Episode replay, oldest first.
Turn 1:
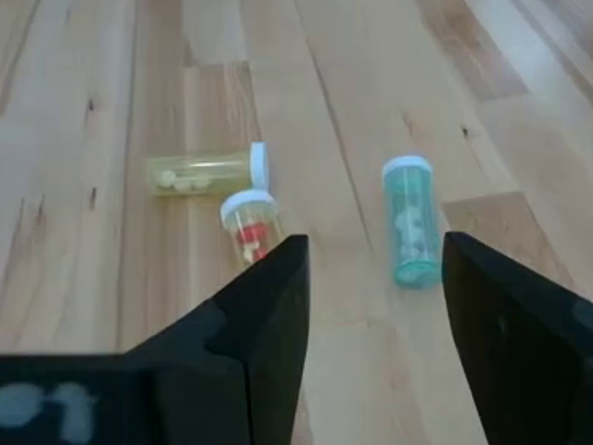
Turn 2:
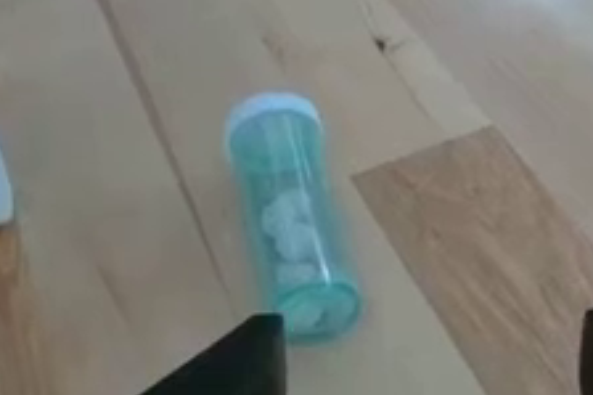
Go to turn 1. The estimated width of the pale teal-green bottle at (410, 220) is 0.025 meters.
